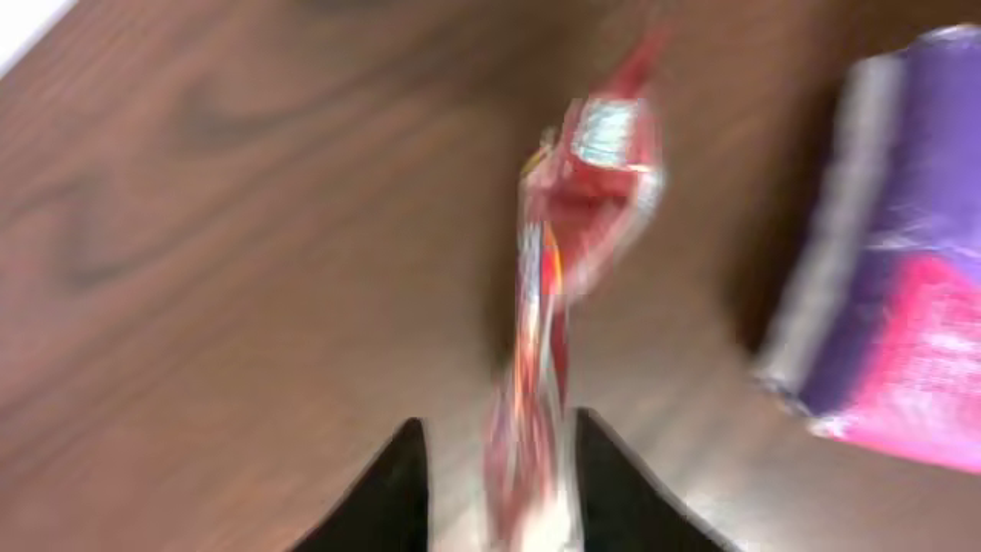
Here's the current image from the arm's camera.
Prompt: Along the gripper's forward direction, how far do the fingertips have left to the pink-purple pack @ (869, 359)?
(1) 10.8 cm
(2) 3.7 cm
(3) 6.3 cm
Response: 3

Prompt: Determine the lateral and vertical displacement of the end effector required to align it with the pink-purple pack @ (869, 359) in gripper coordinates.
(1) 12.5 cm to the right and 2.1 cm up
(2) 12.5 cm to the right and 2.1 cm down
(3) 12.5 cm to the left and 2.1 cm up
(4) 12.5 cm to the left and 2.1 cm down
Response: 2

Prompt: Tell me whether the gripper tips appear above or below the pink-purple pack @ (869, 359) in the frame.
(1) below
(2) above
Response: 1

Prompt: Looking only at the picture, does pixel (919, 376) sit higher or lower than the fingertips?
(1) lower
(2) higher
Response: 2

